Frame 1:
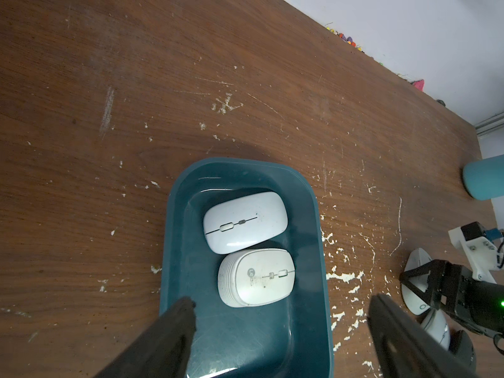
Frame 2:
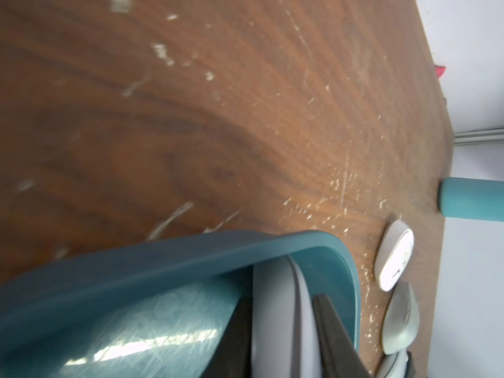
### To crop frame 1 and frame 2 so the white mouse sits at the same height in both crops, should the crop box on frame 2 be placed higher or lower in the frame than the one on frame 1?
lower

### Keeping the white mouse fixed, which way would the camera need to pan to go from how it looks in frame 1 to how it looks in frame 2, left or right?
left

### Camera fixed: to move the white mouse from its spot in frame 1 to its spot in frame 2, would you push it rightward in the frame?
yes

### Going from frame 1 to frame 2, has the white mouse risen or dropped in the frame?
dropped

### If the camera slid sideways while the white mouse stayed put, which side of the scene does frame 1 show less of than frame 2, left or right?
left

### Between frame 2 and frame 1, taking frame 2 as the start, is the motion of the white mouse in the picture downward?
no

